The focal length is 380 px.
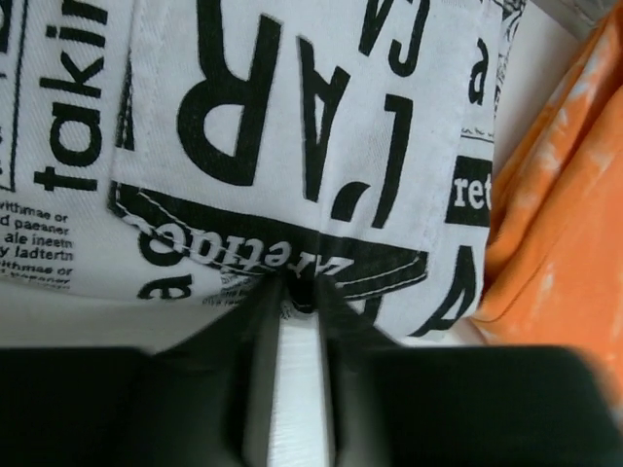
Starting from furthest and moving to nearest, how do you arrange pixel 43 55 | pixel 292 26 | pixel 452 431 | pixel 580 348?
pixel 580 348, pixel 292 26, pixel 43 55, pixel 452 431

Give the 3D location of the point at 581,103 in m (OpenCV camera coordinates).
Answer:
(0.159, -0.080, 0.224)

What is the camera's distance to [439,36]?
15.4cm

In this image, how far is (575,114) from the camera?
0.221 m

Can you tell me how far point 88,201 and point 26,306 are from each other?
0.132 ft

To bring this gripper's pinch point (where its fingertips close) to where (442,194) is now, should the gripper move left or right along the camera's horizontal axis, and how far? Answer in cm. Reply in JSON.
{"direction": "right", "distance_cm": 6.0}

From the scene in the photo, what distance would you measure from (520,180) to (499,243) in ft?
0.143

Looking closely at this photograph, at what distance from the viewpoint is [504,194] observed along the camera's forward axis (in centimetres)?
21.5

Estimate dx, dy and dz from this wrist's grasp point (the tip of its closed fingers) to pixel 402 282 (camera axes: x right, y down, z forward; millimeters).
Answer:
(42, 2, 7)

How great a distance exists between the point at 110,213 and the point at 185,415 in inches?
3.13

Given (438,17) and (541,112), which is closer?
(438,17)

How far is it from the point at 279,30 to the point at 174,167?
0.183 ft

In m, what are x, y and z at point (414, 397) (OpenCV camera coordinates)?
(0.008, 0.013, 0.031)

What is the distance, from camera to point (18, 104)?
0.097 meters

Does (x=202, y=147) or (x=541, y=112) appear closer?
(x=202, y=147)

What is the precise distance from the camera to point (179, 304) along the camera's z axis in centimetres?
12.7

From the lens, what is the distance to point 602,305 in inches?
9.77

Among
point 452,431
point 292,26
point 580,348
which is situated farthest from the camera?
point 580,348

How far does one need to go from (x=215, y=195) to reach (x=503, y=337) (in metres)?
0.171

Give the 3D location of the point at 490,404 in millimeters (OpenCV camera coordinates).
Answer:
(14, 13, 31)

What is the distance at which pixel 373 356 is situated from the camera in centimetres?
3.4

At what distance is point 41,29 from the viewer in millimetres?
97

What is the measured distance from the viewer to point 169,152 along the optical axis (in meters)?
0.112

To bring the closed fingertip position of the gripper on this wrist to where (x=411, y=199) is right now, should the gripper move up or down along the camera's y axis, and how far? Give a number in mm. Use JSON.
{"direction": "up", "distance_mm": 32}

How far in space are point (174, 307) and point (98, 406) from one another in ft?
0.367

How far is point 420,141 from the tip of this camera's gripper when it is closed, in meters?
0.074

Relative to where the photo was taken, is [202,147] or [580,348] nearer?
[202,147]
